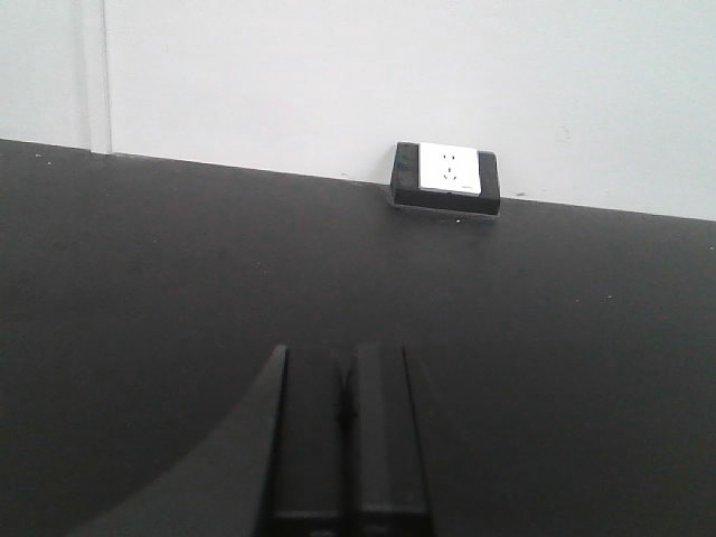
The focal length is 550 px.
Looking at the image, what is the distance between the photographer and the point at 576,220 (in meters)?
0.79

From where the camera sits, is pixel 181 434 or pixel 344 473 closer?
pixel 344 473

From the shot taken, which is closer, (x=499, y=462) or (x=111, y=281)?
(x=499, y=462)

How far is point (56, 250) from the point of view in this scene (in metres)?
0.53

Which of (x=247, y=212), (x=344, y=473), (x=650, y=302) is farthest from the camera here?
(x=247, y=212)

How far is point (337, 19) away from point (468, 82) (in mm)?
201

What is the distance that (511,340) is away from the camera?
47.9cm

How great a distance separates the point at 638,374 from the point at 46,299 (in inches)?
19.09

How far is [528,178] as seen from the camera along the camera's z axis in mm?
842

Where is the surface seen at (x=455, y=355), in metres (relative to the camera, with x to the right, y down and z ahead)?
(0.091, 0.090, 0.449)

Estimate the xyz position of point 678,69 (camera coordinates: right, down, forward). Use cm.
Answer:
(46.6, -24.3, 77.3)

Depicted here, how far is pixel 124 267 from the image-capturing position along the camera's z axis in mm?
511

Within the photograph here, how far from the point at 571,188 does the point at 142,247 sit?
629 mm

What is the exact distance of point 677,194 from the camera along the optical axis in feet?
2.80

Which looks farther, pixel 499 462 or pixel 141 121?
pixel 141 121

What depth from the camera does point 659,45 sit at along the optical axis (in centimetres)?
75.9

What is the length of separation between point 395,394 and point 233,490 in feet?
0.12

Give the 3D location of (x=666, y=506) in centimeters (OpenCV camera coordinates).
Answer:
(19.1, 15.6, 32.9)

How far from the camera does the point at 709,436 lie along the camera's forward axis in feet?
1.29

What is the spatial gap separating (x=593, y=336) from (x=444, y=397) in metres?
0.19

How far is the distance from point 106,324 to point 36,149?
1.574ft

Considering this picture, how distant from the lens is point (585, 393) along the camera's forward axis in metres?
0.42

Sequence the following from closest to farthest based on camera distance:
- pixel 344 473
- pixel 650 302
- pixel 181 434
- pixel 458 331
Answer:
1. pixel 344 473
2. pixel 181 434
3. pixel 458 331
4. pixel 650 302
